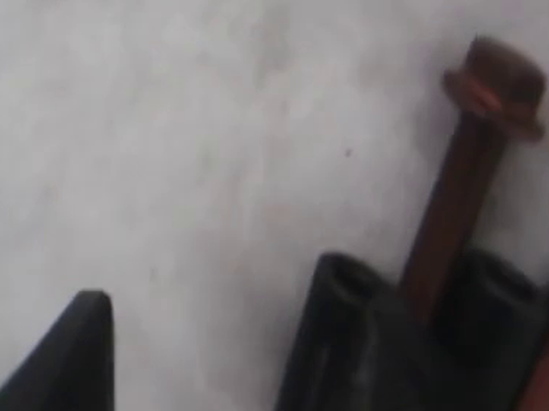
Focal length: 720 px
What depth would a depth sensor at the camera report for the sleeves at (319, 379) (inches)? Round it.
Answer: 6
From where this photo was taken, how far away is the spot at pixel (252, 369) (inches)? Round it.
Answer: 7
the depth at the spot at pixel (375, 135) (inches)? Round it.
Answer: 6
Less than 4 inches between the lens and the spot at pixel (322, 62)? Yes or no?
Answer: No
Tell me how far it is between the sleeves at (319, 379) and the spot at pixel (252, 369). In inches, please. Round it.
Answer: 1
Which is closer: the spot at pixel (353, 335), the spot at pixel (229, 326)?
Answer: spot at pixel (353, 335)
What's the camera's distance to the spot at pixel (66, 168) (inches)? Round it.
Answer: 6
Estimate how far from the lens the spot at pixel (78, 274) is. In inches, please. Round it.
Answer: 7
